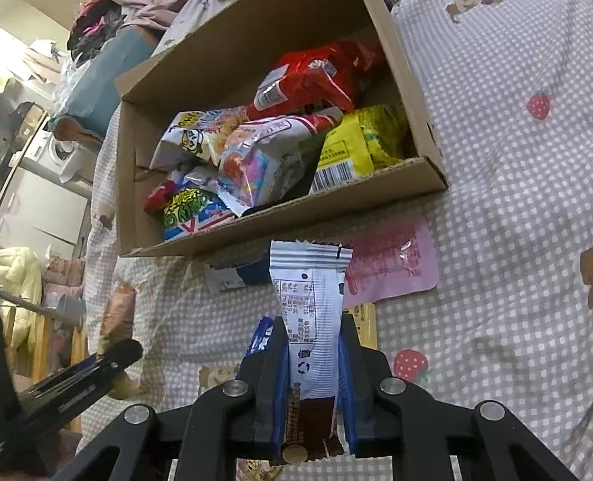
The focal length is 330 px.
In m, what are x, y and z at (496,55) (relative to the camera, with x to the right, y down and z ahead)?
(0.168, -0.159, 0.205)

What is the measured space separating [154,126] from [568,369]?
1.409 feet

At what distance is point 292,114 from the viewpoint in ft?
0.795

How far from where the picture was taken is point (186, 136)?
268mm

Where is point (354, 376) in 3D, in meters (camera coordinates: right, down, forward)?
(0.015, 0.036, 0.079)

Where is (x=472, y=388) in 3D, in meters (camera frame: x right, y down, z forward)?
(0.097, 0.083, 0.147)

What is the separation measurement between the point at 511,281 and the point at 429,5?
1.021 ft

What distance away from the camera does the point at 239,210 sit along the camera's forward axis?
8.62 inches

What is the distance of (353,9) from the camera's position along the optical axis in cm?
22.9

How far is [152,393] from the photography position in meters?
0.298

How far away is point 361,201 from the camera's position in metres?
0.201

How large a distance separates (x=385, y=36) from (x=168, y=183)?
9.44 inches

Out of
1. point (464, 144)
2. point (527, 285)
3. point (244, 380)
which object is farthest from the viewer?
point (464, 144)

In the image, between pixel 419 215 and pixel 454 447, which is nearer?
pixel 454 447

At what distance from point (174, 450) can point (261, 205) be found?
0.165m

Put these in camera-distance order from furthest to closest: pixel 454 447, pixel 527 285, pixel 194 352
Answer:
pixel 194 352
pixel 527 285
pixel 454 447

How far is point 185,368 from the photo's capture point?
0.282 meters

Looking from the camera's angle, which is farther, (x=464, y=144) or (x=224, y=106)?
(x=224, y=106)

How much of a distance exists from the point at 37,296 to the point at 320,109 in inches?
89.06

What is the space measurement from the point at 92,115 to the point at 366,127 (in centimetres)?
56.7

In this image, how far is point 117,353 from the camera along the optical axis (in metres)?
0.221

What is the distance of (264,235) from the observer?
0.886 ft

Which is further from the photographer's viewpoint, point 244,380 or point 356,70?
point 356,70
